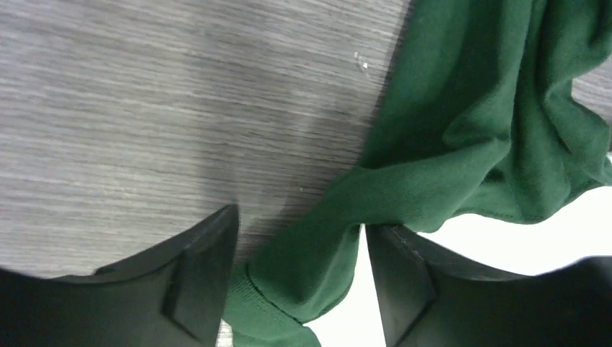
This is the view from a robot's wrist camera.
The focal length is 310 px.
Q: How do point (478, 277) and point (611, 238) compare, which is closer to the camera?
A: Point (478, 277)
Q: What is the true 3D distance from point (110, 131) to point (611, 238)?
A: 0.318 meters
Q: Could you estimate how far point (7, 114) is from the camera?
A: 0.115 meters
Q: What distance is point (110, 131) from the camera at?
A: 0.125 meters
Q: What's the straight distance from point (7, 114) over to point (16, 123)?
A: 0.004 meters
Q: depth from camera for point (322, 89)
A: 0.136 meters
